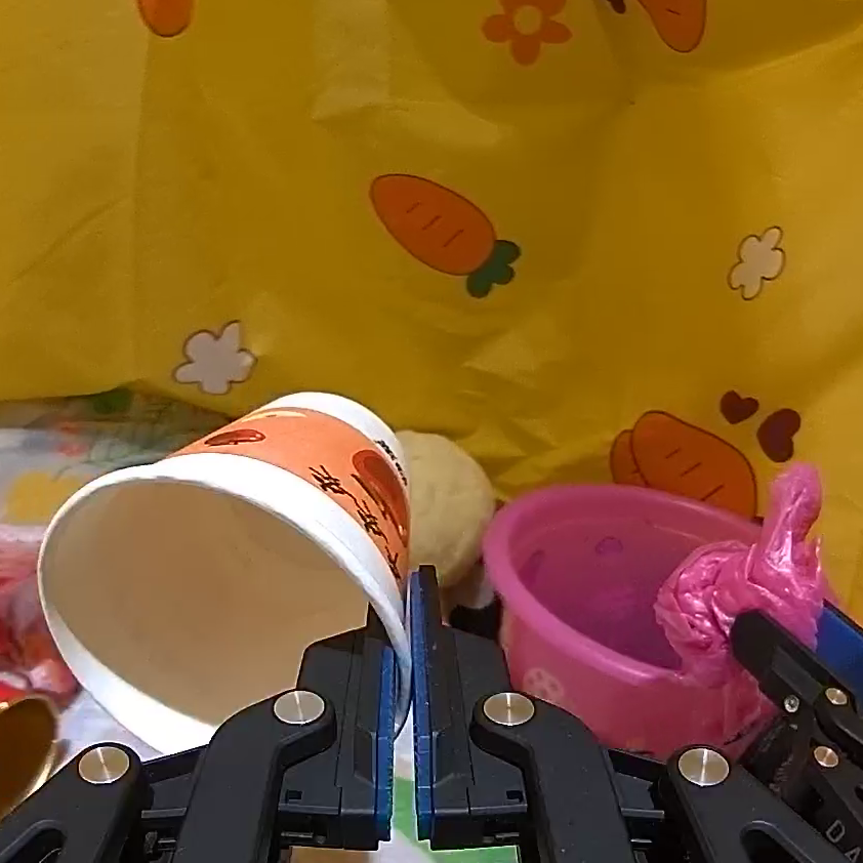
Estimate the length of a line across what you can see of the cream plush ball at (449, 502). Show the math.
Actual span ≈ 12.4 cm
Opposite edges: (442, 437), (459, 580)
Span in the image = √((459 - 442)² + (580 - 437)²) = 144 px
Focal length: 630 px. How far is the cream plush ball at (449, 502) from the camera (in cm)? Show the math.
Depth = focal length · actual span / span in the image = 630 · 12.4 / 144 = 54.2 cm
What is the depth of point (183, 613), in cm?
13.0
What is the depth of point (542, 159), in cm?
55.0
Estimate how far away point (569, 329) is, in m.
0.630
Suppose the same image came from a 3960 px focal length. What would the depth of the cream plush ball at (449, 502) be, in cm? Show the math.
Depth = focal length · actual span / span in the image = 3960 · 12.4 / 144 = 341.0 cm
